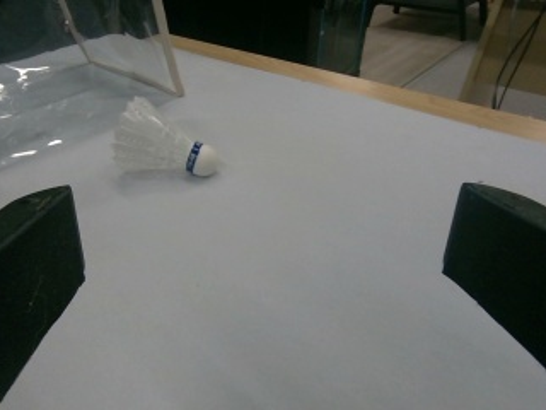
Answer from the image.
Question: The point at <434, 31> — depth? [centimetres] Round it. Digits only.
Answer: 321

Question: Depth to the shuttlecock seen at <161, 147>, please. [centimetres] Round it. Digits only.
Answer: 29

Question: What's the camera depth reading for the point at <121, 315>? [centimetres] Round it. Digits only.
Answer: 20

